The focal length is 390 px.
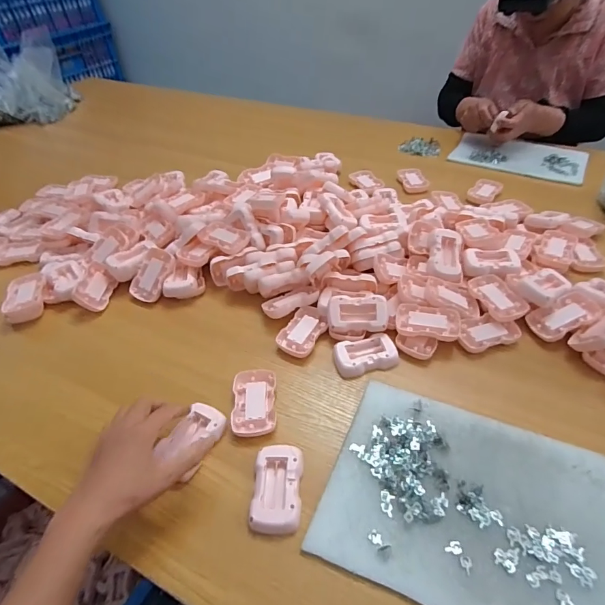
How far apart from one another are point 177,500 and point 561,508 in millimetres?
397

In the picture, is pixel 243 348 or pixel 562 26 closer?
pixel 243 348

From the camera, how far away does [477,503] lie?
1.319 feet

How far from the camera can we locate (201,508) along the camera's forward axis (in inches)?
16.89

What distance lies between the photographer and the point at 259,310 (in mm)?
620

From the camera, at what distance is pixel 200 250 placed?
67.0cm

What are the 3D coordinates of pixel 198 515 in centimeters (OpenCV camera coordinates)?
(-10.8, 22.3, 42.4)

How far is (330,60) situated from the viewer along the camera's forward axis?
1.627 metres

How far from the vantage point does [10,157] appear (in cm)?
110.3

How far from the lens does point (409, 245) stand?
645mm

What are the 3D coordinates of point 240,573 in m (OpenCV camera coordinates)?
(-0.058, 0.256, 0.383)

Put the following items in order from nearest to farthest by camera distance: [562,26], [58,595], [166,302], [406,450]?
1. [58,595]
2. [406,450]
3. [166,302]
4. [562,26]

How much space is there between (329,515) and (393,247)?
15.97 inches

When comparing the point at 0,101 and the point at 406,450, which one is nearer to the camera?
the point at 406,450

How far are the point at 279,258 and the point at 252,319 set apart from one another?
113 millimetres

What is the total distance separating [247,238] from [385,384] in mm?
335

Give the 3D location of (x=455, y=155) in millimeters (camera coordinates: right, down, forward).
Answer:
(385, -370, 965)

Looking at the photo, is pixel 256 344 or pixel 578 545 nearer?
pixel 578 545

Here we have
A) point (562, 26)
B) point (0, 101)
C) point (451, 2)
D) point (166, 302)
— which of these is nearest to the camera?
point (166, 302)

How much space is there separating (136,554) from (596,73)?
1.319 meters

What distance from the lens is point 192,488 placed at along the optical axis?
1.454 ft

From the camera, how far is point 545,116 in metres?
0.912

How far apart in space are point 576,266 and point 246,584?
648 mm
